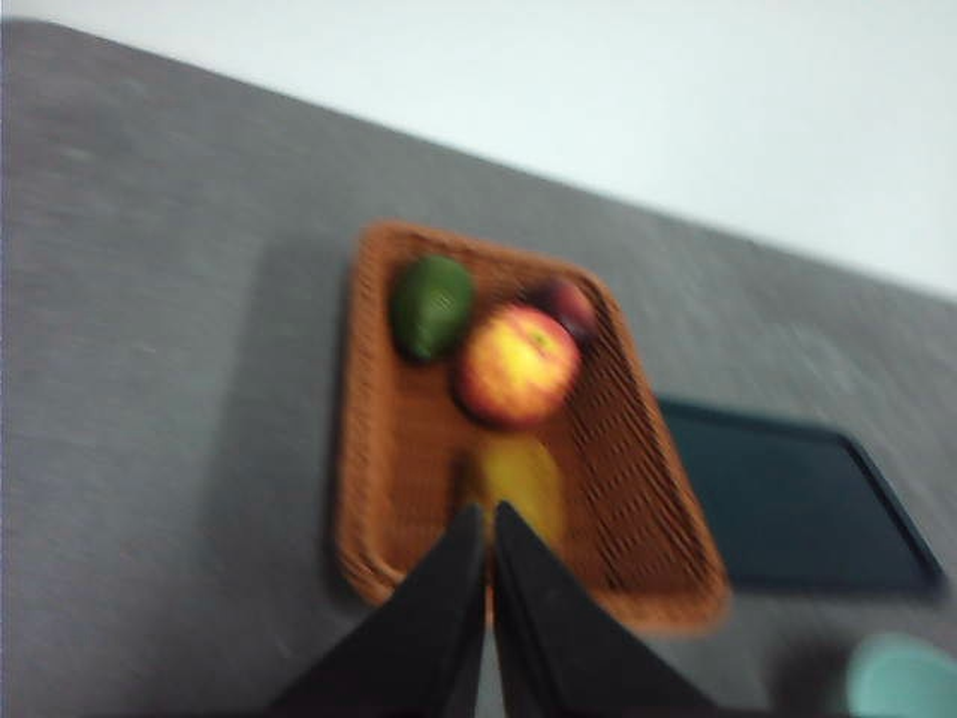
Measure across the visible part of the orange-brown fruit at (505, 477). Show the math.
Real size ≈ 5.1 cm
Edge pixels: (472, 465), (563, 499)
Size in the image = √((563 - 472)² + (499 - 465)²) = 97 px
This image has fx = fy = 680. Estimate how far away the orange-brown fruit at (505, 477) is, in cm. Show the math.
Depth = focal length · real size / size in the image = 680 · 5.1 / 97 = 35.8 cm
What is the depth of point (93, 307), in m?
0.399
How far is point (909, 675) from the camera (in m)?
0.368
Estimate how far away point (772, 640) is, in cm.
41.0
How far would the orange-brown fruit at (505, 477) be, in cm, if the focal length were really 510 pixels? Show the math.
Depth = focal length · real size / size in the image = 510 · 5.1 / 97 = 26.8 cm
